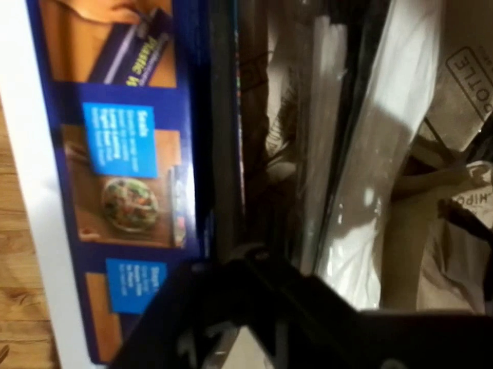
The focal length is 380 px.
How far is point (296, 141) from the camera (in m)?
0.17
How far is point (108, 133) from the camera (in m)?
0.14
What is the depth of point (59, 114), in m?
0.14
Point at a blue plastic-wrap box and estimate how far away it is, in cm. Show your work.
Location: (120, 205)
Endpoints: (58, 181), (204, 177)
Apparent span = √((204 - 58)² + (181 - 177)²) = 146 px
True span ≈ 5.8 cm
Distance from the camera = focal length × true span / apparent span = 380 × 5.8 / 146 = 15.1 cm
